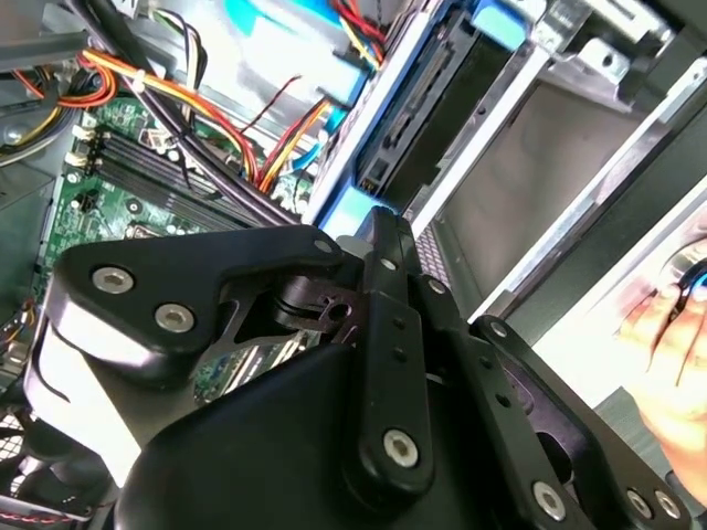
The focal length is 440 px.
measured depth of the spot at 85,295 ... 6.7 cm
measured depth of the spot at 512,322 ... 17.3 cm
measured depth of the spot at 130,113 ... 28.7 cm
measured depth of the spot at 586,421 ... 9.8 cm
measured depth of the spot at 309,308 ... 11.2 cm
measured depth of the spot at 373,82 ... 18.7 cm
